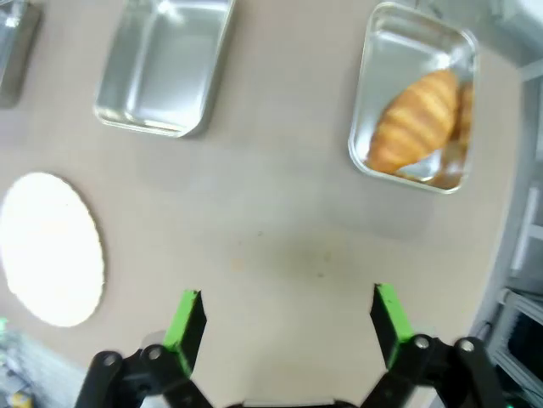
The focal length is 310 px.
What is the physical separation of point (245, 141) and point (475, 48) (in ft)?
0.91

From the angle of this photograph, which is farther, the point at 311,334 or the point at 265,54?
the point at 311,334

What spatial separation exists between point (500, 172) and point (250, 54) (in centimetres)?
33.4

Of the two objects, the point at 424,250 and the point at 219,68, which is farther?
the point at 424,250

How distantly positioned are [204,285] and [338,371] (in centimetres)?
20.2

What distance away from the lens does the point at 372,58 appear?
302mm

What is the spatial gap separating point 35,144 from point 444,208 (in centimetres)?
54.8

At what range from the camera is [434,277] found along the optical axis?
1.073 ft

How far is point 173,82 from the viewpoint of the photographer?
0.32 meters

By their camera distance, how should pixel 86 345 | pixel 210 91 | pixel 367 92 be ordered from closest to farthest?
pixel 210 91 < pixel 367 92 < pixel 86 345

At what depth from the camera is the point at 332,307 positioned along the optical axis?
338 mm

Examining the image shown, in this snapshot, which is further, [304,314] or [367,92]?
[304,314]

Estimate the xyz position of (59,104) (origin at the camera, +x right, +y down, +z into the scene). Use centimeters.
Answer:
(-29.0, -14.6, 33.2)

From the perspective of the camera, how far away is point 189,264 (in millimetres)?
343

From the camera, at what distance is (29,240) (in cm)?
35.1

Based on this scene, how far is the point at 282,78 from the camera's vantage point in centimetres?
31.3

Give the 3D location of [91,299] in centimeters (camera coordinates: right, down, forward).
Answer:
(-23.8, 11.7, 34.5)

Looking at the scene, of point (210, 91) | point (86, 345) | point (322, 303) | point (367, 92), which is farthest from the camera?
point (86, 345)

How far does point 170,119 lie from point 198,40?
0.327ft

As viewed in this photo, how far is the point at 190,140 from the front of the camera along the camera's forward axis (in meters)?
0.33

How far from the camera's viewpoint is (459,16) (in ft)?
3.46

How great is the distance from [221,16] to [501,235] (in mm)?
436

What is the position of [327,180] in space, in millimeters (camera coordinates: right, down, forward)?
(59, -32, 323)
